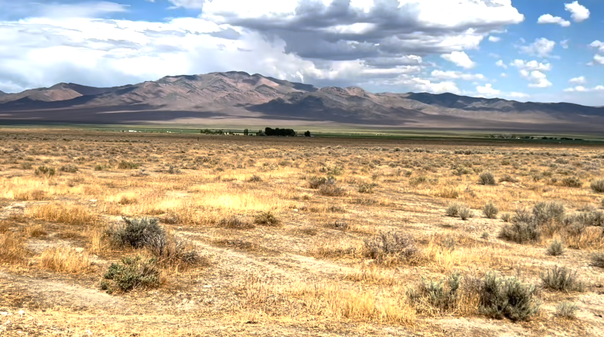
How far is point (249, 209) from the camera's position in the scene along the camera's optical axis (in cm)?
1667

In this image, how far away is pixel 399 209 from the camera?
18604mm

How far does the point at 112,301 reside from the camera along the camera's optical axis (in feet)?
25.9

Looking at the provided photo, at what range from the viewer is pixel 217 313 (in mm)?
7619

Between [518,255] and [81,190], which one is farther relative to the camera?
[81,190]

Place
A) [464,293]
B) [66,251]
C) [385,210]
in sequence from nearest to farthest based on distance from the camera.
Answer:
1. [464,293]
2. [66,251]
3. [385,210]

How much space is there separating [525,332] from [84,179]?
850 inches

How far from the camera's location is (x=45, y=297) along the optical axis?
7.75 meters

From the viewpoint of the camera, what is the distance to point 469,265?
1079 cm

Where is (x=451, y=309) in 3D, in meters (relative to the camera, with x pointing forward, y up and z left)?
(7.98, -2.20, -2.33)

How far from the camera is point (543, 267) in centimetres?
1085

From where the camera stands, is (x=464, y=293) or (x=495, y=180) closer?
(x=464, y=293)

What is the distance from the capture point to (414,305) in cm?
798

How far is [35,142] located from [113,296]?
65.2 meters

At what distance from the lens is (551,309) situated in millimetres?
8280

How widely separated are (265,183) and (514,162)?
1079 inches

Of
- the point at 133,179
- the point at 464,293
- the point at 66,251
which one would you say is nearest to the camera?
the point at 464,293

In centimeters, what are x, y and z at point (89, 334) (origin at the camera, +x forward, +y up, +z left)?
(611, -201, 257)

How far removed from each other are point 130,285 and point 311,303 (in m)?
3.02

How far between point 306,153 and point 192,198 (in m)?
35.5

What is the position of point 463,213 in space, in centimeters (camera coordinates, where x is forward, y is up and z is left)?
(1671, -148, -529)

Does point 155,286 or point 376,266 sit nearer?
point 155,286

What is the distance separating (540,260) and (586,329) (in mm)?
4277
